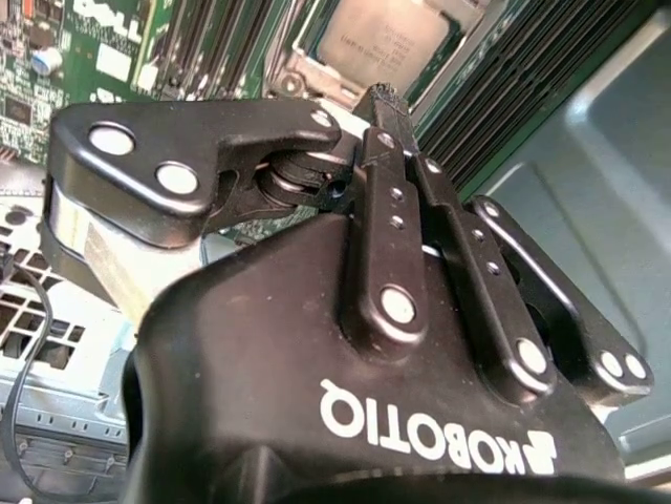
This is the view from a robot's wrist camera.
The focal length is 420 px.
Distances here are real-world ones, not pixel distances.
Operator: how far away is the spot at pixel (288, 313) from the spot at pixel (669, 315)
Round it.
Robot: 5 inches
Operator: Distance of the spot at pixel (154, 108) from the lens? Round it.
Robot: 3 inches
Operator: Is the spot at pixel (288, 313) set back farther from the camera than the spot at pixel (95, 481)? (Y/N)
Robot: N
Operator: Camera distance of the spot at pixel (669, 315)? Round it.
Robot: 5 inches
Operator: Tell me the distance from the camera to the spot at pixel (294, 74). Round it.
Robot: 7 inches
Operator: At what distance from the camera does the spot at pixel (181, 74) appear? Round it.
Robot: 7 inches
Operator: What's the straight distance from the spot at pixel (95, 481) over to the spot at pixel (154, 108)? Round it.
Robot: 11 inches
